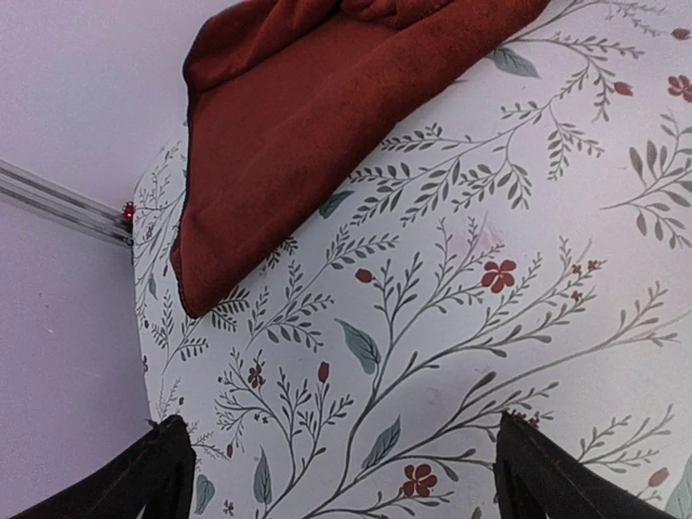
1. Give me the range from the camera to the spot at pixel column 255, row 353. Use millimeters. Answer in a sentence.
I'd estimate 200 millimeters.
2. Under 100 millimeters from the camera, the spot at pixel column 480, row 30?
Nope
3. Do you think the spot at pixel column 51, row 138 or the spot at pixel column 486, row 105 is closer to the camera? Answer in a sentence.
I'd say the spot at pixel column 486, row 105.
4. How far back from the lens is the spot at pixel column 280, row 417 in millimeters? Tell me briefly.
177 millimeters.
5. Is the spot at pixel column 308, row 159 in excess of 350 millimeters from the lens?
Nope
